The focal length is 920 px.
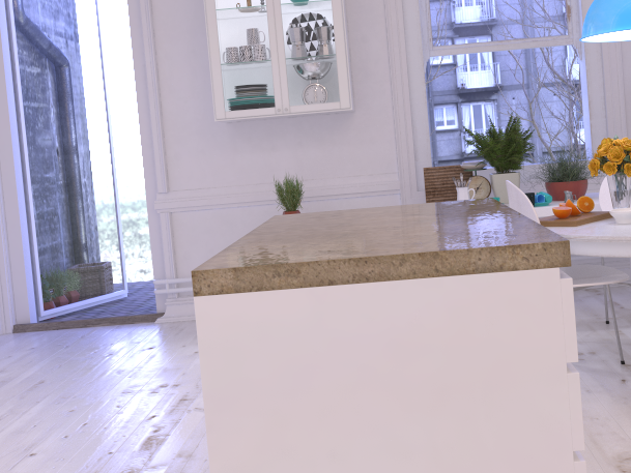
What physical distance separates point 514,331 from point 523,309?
0.13 ft

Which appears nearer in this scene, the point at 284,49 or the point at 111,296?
the point at 284,49

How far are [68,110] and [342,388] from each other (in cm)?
543

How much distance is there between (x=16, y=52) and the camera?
6.17 m

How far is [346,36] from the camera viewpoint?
17.7 ft

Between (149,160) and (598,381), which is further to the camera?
(149,160)

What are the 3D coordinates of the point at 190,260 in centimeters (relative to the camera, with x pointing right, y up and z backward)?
(-80, -15, -597)

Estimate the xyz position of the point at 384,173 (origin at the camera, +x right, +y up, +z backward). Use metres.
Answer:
(0.44, 0.40, -5.81)

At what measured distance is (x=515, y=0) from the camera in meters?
5.78

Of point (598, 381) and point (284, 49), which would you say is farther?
point (284, 49)

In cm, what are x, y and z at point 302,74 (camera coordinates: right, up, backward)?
(-8, 96, -539)

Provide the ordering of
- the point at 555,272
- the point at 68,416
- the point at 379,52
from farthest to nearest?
the point at 379,52 → the point at 68,416 → the point at 555,272

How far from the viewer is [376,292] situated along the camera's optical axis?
1588 millimetres

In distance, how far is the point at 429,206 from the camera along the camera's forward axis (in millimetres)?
2584

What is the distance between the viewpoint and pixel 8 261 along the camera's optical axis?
6091mm

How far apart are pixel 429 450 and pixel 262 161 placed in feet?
14.4

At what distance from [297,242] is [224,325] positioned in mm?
358

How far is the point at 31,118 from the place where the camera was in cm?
630

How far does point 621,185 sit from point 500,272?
2.49 m

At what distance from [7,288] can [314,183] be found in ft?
6.86

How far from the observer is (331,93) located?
5.39m

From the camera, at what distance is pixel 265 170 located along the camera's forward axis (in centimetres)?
587

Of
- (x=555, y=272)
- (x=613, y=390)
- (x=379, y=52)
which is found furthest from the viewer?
(x=379, y=52)
